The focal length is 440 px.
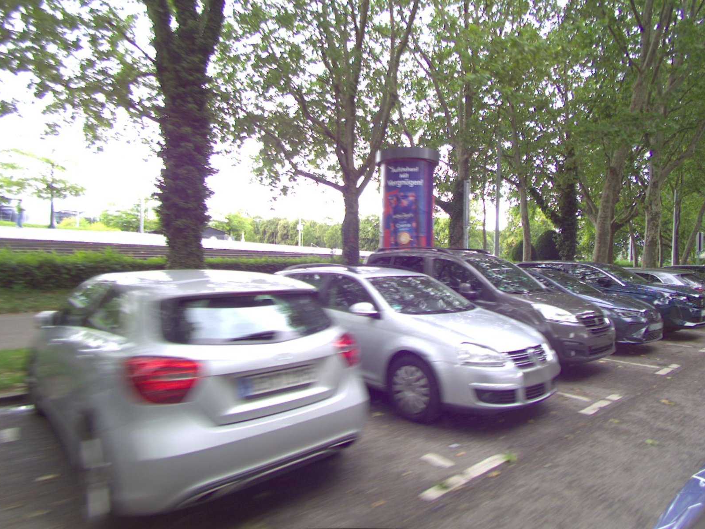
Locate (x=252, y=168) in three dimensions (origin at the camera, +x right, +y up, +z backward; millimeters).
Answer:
(-5461, 5058, -23884)

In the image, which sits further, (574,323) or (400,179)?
(400,179)

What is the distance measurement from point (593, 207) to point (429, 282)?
38.3 meters

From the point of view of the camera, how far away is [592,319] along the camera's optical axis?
585 centimetres

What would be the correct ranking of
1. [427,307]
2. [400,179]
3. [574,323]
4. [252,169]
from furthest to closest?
[252,169], [400,179], [574,323], [427,307]

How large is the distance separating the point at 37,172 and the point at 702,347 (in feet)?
136

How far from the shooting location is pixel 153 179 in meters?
13.4

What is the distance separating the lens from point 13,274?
39.4 feet

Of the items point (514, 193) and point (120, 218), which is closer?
point (514, 193)

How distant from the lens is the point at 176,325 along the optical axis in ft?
15.2

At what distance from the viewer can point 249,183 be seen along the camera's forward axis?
24.1 meters

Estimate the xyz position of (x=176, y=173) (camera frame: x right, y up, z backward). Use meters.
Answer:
(-5.29, 2.63, -13.16)

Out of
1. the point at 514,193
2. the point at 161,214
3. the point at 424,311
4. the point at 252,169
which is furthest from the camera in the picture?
the point at 514,193

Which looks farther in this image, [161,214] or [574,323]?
[161,214]

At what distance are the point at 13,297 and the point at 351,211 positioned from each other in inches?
440

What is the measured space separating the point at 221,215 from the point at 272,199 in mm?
57746

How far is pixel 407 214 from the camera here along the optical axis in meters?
10.5

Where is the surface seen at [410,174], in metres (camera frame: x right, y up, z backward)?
(1.40, 2.08, -10.47)

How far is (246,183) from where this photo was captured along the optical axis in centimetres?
2414

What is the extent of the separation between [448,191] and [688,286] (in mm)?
16762

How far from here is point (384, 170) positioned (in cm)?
1097

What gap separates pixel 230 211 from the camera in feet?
241

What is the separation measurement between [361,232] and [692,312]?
1168 centimetres
